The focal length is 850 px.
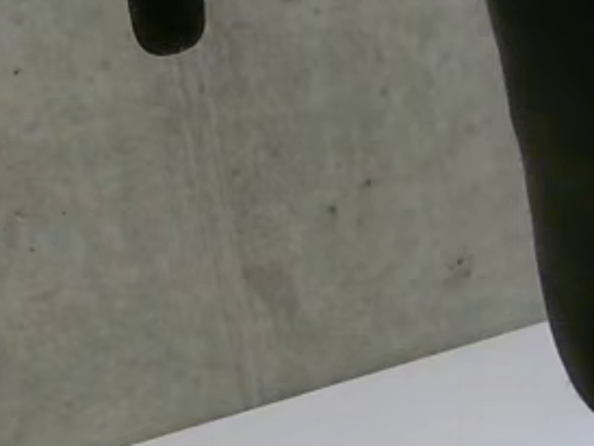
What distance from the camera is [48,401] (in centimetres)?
66.7

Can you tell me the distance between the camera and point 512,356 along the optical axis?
0.780m

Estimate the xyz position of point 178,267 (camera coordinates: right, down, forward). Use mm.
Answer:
(-98, 37, 698)

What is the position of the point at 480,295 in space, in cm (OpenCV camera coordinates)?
(16.5, 6.7, 81.4)

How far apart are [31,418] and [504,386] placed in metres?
0.387

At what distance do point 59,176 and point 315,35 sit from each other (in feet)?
0.792

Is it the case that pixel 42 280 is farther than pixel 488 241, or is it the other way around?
pixel 488 241

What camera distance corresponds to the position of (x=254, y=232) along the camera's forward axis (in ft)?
2.362

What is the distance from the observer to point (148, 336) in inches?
27.33

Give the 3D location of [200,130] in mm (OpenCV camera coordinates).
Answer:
(-79, -75, 691)

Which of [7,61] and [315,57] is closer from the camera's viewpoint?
[7,61]

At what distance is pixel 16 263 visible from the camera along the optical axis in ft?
2.114

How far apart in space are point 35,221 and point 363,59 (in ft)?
1.003

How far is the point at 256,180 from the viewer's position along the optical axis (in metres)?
0.715

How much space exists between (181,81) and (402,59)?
0.644ft

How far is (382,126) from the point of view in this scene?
2.473ft

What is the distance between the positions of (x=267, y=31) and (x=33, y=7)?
189 mm

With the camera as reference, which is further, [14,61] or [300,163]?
[300,163]

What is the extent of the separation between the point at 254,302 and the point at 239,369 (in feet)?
0.196

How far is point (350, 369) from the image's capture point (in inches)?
30.33

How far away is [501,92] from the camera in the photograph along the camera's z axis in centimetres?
79.8
